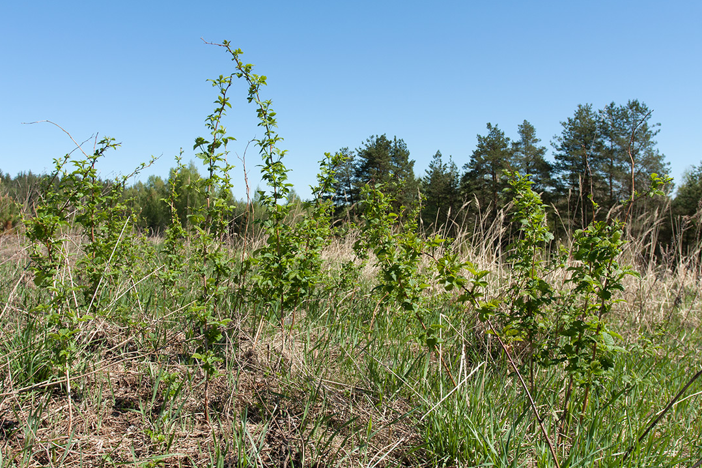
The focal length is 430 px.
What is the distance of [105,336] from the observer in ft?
8.19

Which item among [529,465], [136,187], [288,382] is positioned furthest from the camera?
[136,187]

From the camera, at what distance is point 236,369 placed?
7.72ft

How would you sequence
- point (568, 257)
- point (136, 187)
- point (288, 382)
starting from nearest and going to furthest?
1. point (288, 382)
2. point (568, 257)
3. point (136, 187)

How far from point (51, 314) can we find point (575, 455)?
2346 millimetres

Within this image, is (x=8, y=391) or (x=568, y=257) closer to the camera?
(x=8, y=391)

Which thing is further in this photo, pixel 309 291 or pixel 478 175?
pixel 478 175

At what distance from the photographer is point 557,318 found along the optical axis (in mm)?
2640

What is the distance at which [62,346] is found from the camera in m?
2.05

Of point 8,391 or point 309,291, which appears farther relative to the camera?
point 309,291

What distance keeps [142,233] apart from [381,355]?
332cm

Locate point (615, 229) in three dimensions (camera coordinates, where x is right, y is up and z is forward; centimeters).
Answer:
(117, 2, 193)

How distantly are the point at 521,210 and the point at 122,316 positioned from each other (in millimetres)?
2403

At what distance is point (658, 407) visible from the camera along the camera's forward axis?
2260 millimetres

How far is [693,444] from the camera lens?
1849 millimetres

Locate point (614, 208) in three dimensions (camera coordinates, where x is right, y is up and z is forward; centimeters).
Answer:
(184, 18, 304)

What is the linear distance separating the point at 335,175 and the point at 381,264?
2.30 ft

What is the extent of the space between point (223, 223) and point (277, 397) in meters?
0.93

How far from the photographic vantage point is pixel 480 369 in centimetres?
257

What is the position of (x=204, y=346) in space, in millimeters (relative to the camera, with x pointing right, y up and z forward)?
(-775, -595, 2281)

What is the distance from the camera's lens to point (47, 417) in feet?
6.11

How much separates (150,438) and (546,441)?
5.19 ft

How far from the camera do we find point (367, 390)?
2121 mm
